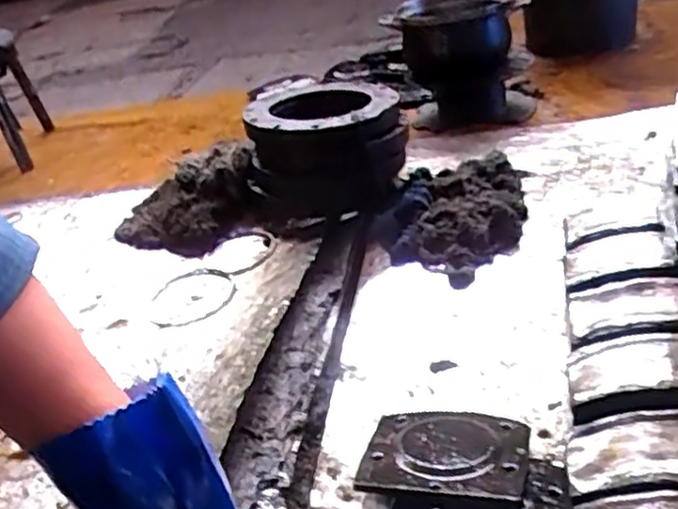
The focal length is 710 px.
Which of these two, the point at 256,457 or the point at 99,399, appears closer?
the point at 99,399

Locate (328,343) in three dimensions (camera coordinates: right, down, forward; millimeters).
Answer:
(-14, 118, 941)

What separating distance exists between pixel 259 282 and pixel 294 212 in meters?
0.207

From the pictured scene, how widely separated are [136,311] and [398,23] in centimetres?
115.4

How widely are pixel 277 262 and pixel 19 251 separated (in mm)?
716

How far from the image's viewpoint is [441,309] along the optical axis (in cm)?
99.1

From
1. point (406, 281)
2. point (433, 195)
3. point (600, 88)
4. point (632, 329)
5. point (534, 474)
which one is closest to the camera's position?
point (632, 329)

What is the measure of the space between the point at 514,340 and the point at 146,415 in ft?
1.922

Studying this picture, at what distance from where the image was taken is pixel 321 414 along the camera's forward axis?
82.1 cm

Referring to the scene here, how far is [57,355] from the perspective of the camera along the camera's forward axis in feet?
1.426

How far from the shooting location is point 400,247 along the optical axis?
1.122m

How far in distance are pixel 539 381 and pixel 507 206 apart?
0.411m

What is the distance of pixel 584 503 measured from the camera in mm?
474

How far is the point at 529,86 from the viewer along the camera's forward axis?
85.26 inches

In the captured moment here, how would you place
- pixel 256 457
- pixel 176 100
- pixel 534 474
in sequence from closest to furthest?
pixel 534 474, pixel 256 457, pixel 176 100

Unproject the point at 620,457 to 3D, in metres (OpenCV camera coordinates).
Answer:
(0.195, 0.141, 0.496)

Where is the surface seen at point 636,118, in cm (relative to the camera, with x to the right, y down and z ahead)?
(67.5, -31.0, 162.9)

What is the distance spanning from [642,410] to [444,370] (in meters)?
0.373

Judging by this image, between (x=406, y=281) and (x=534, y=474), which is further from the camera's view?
(x=406, y=281)

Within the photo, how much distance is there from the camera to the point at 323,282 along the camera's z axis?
1067 mm

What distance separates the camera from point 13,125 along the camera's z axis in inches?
81.68

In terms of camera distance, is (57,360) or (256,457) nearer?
(57,360)

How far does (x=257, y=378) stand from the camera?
89.0 centimetres
